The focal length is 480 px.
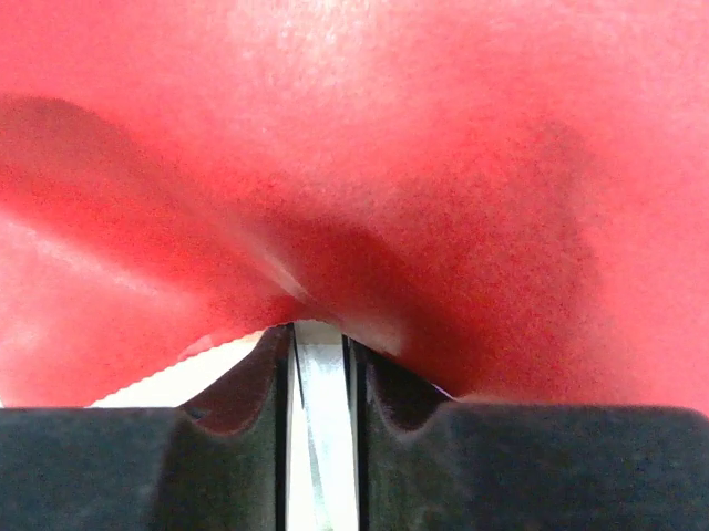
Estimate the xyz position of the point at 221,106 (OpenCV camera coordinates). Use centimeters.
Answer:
(-3.0, -3.6, 10.7)

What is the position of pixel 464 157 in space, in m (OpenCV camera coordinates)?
(0.024, -0.024, 0.107)

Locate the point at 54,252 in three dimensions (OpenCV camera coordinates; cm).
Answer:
(-9.3, -0.4, 14.2)

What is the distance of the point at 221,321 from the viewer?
0.142 m

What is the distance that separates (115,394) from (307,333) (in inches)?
3.25

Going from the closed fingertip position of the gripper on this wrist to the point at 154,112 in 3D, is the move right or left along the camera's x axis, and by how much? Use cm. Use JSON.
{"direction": "left", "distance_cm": 3.6}

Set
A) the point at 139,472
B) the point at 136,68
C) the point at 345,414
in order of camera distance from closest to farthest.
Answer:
the point at 139,472
the point at 136,68
the point at 345,414

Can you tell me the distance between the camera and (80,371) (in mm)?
150

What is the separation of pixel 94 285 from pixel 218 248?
1.99 inches

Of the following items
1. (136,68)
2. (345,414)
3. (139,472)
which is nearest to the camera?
(139,472)

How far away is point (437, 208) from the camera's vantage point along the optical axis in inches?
4.32

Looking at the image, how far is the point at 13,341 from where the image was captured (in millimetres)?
145

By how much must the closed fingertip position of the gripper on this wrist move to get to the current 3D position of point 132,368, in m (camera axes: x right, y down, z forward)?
(-0.063, 0.016, 0.003)

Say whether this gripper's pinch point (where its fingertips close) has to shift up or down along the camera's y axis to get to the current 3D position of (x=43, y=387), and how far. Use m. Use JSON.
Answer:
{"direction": "down", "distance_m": 0.022}

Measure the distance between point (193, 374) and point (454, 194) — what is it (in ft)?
0.345

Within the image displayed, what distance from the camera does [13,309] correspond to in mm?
144

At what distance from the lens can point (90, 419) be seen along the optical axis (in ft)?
0.108

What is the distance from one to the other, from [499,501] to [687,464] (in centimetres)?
1.3

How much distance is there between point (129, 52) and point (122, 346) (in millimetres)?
90

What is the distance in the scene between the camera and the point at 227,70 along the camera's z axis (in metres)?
0.104

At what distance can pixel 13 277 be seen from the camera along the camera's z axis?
143 millimetres

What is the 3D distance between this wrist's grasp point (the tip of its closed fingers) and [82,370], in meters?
0.081

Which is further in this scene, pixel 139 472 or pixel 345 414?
pixel 345 414

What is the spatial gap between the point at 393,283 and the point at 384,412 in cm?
4.8

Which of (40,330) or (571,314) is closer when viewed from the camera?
(571,314)

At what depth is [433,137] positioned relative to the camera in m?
0.106

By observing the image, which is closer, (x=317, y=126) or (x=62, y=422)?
(x=62, y=422)
